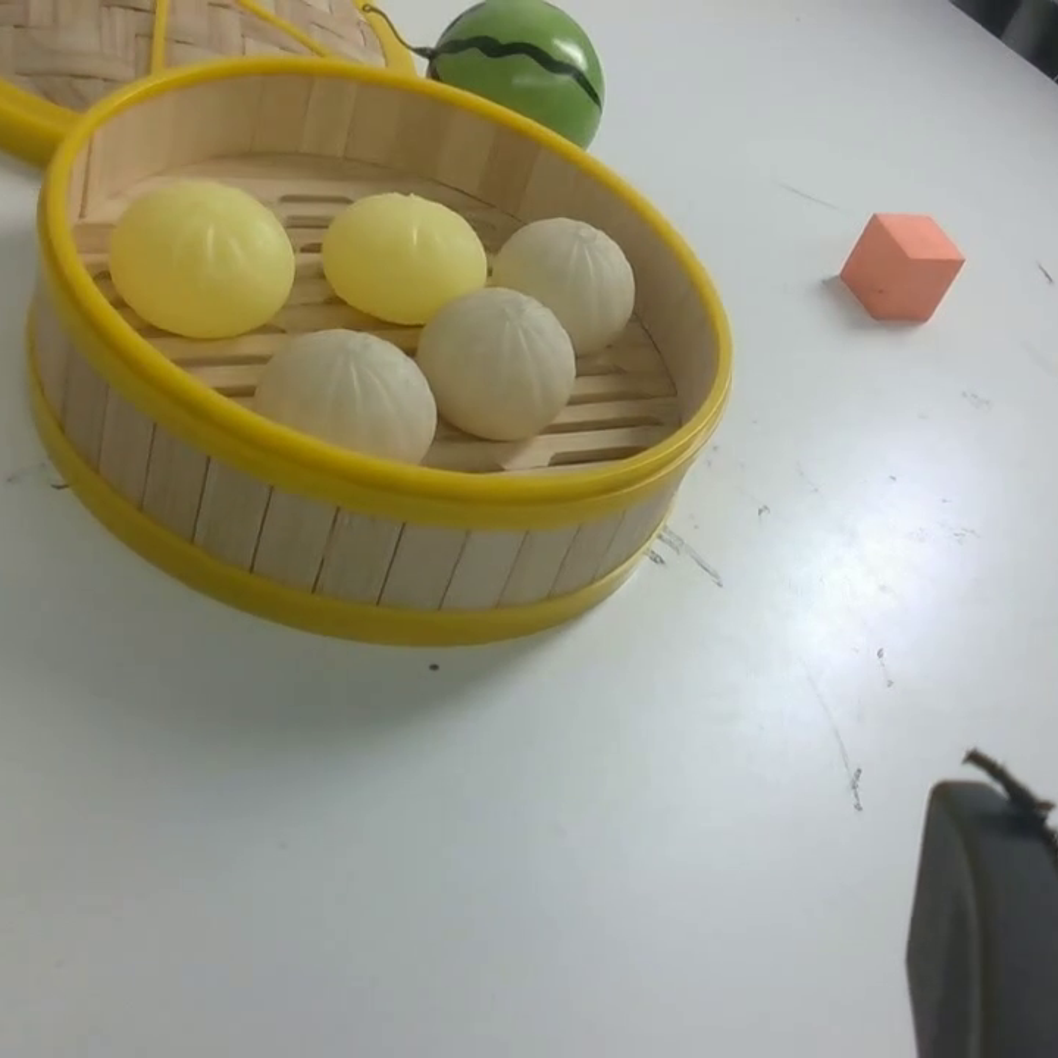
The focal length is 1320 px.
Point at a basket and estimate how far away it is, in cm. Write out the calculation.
Position in the image: (463, 548)
Opposite edges: (43, 278), (708, 435)
Apparent size = sqrt((708 - 43)^2 + (435 - 278)^2) = 683 px
Actual size: about 19.6 cm
Distance = focal length * actual size / apparent size = 1320 * 19.6 / 683 = 37.9 cm
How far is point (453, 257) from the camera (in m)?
0.444
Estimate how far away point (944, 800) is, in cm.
11.1
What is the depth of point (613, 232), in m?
0.499
